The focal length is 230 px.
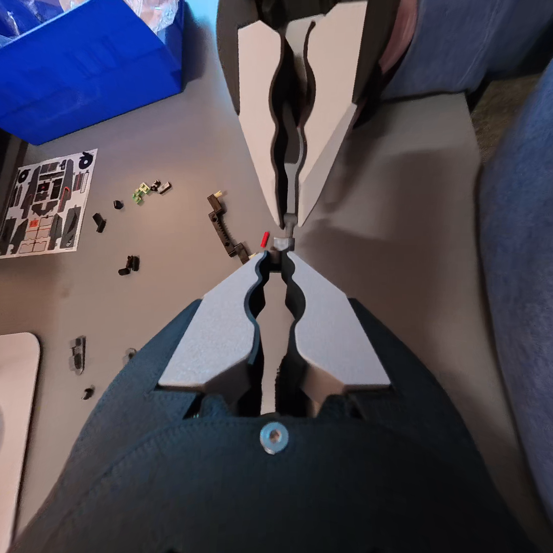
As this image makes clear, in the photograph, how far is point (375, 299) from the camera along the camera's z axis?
188mm

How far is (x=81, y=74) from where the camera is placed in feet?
0.877

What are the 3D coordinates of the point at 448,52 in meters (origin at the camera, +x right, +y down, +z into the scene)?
(0.132, -0.172, 0.178)

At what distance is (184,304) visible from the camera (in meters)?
0.233

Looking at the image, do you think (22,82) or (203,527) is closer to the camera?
(203,527)

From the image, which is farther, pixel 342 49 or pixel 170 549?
pixel 342 49

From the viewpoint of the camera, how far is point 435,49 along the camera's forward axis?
17.7 centimetres

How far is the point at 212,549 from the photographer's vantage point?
0.036 m

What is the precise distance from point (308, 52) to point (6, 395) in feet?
1.409

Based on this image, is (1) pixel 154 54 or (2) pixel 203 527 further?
(1) pixel 154 54

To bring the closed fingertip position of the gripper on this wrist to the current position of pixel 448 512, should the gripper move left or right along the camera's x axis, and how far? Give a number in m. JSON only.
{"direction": "right", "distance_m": 0.029}

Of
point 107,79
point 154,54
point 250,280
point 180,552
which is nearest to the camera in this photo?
point 180,552

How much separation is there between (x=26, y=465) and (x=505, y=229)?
0.465 m

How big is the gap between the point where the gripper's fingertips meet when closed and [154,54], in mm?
285

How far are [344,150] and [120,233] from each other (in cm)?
26.6

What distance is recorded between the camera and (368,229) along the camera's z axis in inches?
7.94

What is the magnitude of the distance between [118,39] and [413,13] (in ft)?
0.902

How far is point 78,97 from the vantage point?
0.966ft

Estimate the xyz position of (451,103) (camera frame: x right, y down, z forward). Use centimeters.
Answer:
(15.6, -15.4, 20.7)

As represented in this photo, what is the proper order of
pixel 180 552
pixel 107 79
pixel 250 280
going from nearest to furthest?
pixel 180 552 < pixel 250 280 < pixel 107 79

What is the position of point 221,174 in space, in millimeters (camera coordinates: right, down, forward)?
(-61, -113, 257)

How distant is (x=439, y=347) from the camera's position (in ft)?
0.555

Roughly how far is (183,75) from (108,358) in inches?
14.35

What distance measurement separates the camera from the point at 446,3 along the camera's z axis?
15.6 cm

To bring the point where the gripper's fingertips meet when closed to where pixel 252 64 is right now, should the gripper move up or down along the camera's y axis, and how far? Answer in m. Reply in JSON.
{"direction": "up", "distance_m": 0.096}

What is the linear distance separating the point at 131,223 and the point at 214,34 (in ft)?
0.917

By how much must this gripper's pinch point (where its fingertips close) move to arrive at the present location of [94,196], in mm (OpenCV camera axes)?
(-238, -89, 151)
